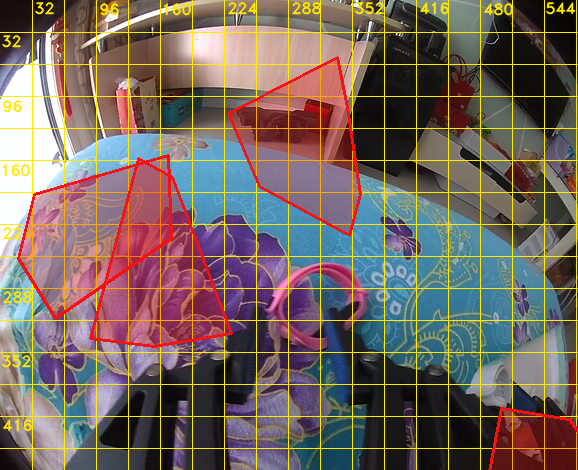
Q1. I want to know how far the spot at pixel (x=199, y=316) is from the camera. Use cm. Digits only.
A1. 12.8

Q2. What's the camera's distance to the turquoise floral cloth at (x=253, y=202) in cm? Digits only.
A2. 18.4

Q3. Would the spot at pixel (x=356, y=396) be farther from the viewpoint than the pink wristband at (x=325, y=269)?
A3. nope

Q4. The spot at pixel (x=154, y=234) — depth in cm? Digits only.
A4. 15.1

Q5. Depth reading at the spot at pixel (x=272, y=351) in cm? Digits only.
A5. 12.7

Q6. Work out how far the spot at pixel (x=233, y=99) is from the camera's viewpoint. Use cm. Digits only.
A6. 114.6

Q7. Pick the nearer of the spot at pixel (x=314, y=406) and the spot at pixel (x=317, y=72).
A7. spot at pixel (x=314, y=406)

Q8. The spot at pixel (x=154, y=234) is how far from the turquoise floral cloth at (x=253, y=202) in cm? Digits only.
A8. 8.7

